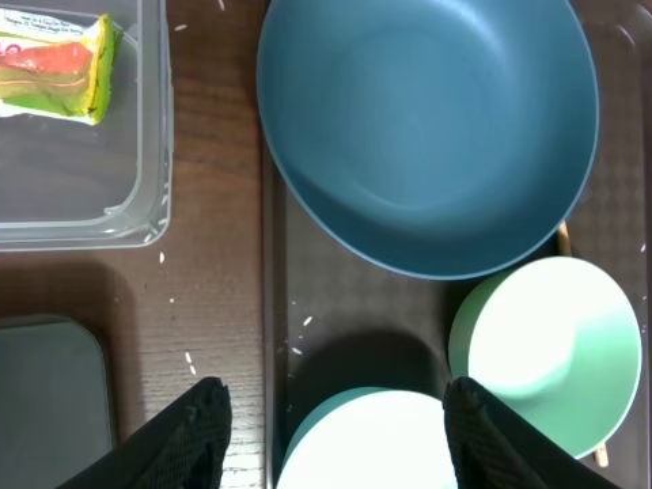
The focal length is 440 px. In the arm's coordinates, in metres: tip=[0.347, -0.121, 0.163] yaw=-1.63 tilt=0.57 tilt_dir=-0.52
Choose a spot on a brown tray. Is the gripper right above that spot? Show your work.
Brown tray: pixel (381, 313)
Where the gripper would land: (253, 314)
Gap right in the picture: about 0.078 m
Gap up in the picture: about 0.000 m
Picture right, in the arm's axes = (cos(yaw), sin(yaw)) = (cos(-1.63), sin(-1.63)) = (-0.059, -0.998)
Picture up, in the arm's axes = (-sin(yaw), cos(yaw)) = (0.998, -0.059)
Move = gap right * picture right + gap up * picture up = 0.078 * (-0.059, -0.998) + 0.000 * (0.998, -0.059) = (-0.005, -0.078) m
Goal = tip + move = (0.347, -0.121) + (-0.005, -0.078) = (0.342, -0.199) m
Length of the move = sqrt((-0.005)^2 + (-0.078)^2) = 0.078 m
Lined up (within 0.02 m)? 0.078 >= 0.02, so no
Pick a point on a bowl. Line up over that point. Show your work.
Bowl: pixel (544, 337)
Where the gripper would land: (253, 314)
Gap right in the picture: about 0.196 m
Gap up in the picture: about -0.019 m
Picture right, in the arm's axes = (cos(yaw), sin(yaw)) = (cos(-1.63), sin(-1.63)) = (-0.059, -0.998)
Picture up, in the arm's axes = (-sin(yaw), cos(yaw)) = (0.998, -0.059)
Move = gap right * picture right + gap up * picture up = 0.196 * (-0.059, -0.998) + (-0.019) * (0.998, -0.059) = (-0.031, -0.194) m
Goal = tip + move = (0.347, -0.121) + (-0.031, -0.194) = (0.316, -0.315) m
Length of the move = sqrt((-0.031)^2 + (-0.194)^2) = 0.196 m
Lined up before the move (within 0.02 m)? 0.196 >= 0.02, so no
